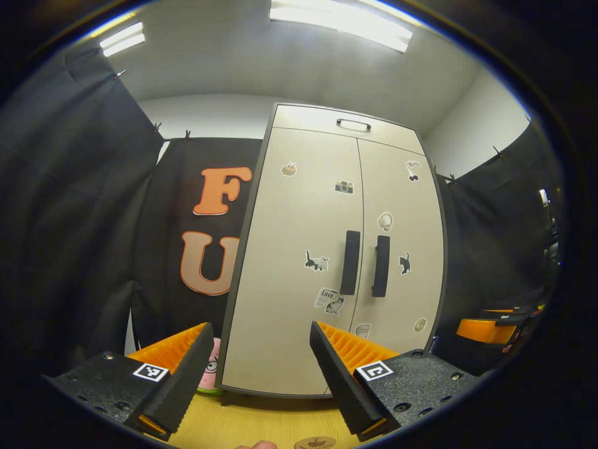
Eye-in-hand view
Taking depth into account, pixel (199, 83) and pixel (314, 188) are 83.1 inches apart.
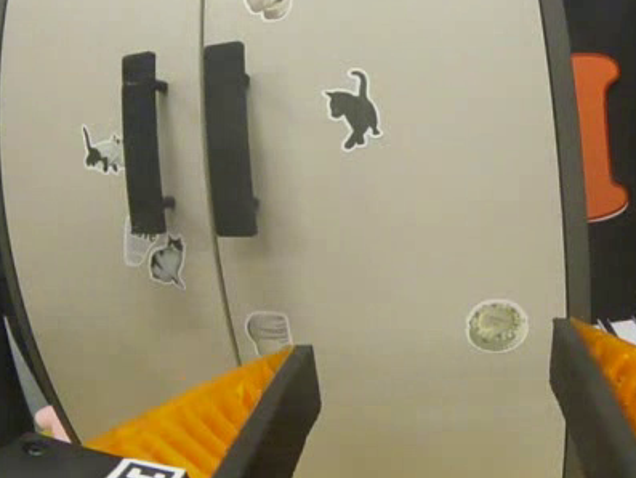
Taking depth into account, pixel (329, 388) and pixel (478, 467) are 5.7 inches apart.
